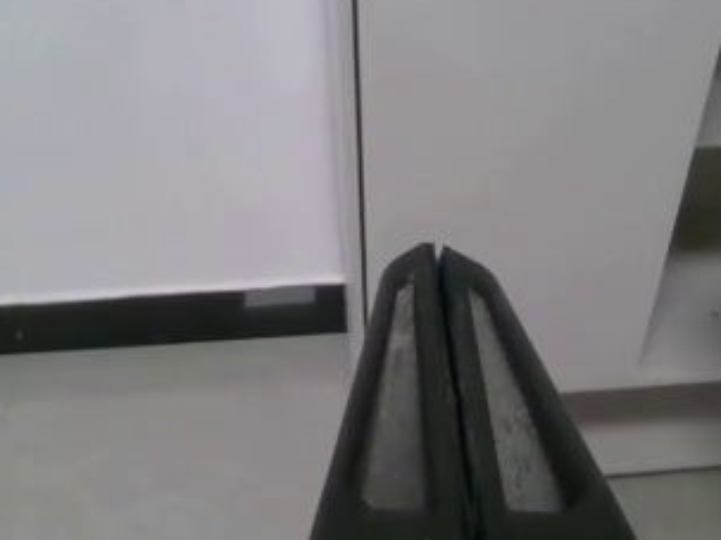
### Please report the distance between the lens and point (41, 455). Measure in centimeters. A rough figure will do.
77 cm

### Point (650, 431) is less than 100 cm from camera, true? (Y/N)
Y

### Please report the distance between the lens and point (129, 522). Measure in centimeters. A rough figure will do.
71 cm

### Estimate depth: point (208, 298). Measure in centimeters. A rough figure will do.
85 cm

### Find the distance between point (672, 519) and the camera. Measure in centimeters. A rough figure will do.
72 cm

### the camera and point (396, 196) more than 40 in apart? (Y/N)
N

